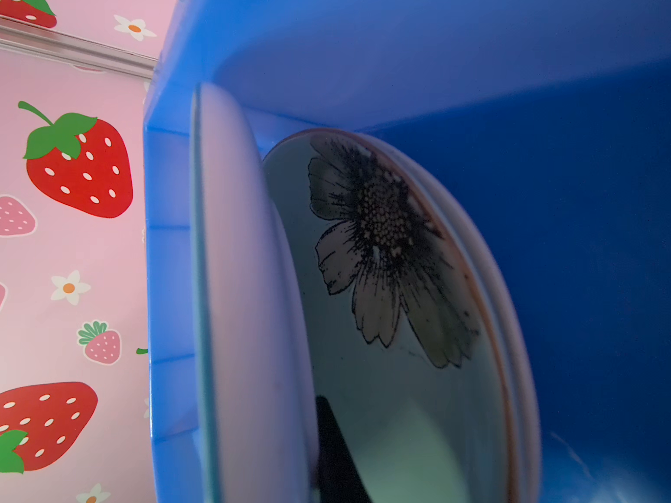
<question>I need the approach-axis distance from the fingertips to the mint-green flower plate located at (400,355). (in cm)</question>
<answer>1.7</answer>
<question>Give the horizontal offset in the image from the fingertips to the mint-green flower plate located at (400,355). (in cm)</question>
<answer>right: 4.1</answer>
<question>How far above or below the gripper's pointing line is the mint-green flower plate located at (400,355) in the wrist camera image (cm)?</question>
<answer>up: 0.7</answer>
